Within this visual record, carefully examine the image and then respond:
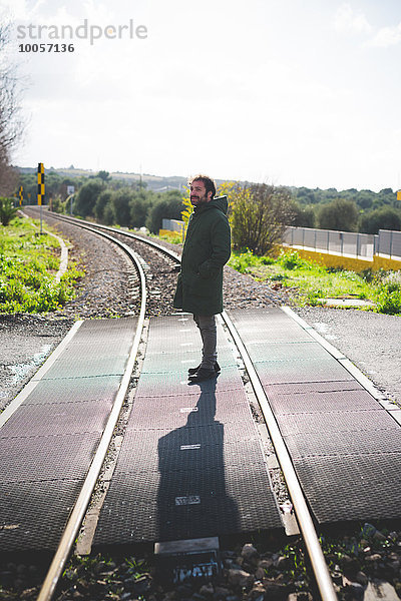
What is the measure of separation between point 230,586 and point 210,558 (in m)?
0.20

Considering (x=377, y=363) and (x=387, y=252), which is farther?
(x=387, y=252)

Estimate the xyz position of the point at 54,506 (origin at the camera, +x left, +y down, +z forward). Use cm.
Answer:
(95, 135, 363)

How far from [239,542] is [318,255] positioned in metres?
25.4

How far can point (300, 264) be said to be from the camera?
63.5 feet

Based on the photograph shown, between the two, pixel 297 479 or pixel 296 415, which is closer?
pixel 297 479

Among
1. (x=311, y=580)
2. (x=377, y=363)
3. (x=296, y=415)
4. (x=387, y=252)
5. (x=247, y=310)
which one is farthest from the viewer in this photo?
(x=387, y=252)

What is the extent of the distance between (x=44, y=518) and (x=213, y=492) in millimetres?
1095

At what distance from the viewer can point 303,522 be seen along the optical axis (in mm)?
3338

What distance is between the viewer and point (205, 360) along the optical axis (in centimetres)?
597

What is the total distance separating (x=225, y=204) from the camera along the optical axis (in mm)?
5598

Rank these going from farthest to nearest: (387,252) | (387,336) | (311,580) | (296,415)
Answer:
(387,252) > (387,336) > (296,415) > (311,580)

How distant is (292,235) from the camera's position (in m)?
31.5

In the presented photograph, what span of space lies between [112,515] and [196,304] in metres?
2.59

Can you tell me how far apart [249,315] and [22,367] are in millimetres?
4031

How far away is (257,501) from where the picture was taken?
360 cm

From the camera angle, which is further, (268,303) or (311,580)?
(268,303)

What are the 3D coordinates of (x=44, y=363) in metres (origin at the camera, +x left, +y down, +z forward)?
(1.91, 0.77, 6.82)

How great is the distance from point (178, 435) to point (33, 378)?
2350 mm

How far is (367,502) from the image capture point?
3.59m

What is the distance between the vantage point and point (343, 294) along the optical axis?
1220cm

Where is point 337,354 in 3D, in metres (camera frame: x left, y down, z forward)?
(-1.69, 0.66, 6.88)

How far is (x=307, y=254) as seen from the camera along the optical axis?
1125 inches
